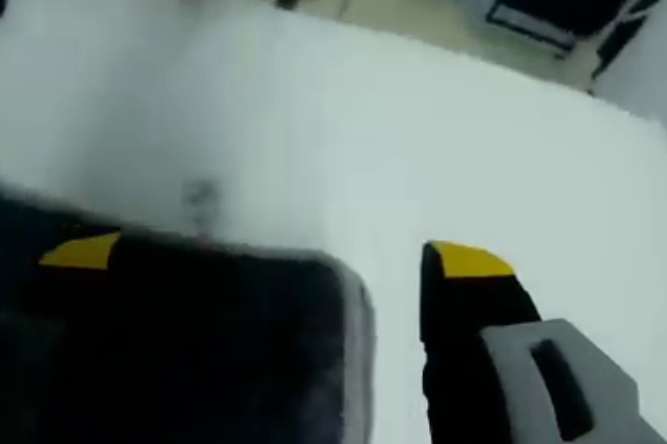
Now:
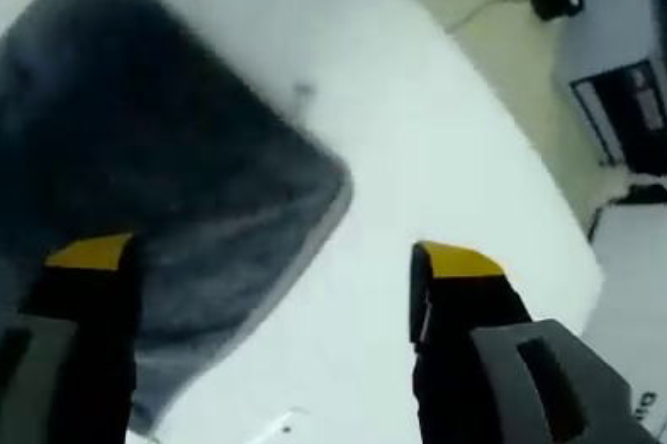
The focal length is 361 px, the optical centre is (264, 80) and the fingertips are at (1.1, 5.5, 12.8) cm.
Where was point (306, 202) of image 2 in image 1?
[309, 343]
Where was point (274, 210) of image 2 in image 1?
[271, 381]
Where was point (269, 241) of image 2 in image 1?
[296, 417]
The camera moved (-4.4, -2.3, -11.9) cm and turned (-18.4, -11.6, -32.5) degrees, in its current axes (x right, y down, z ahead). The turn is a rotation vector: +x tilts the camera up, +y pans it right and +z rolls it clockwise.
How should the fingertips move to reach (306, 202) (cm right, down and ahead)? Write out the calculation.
Same point in image 1: (309, 343)
Lens distortion: too large to triangulate
Estimated depth ≈ 31.2 cm
Right of the camera ≈ 3.7 cm
Down from the camera ≈ 11.1 cm
From the fingertips = (right, down, depth) − fingertips = (3.7, 11.1, 31.2) − (1.1, 5.5, 12.8) = (2.6, 5.6, 18.4) cm
Between the fingers? no
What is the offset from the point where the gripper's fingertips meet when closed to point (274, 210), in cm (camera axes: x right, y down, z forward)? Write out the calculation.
Same point in image 1: (271, 381)
Lens distortion: too large to triangulate
Estimated depth ≈ 30.3 cm
Right of the camera ≈ 0.8 cm
Down from the camera ≈ 11.5 cm
From the fingertips = (right, down, depth) − fingertips = (0.8, 11.5, 30.3) − (1.1, 5.5, 12.8) = (-0.3, 6.0, 17.5) cm
Between the fingers? no
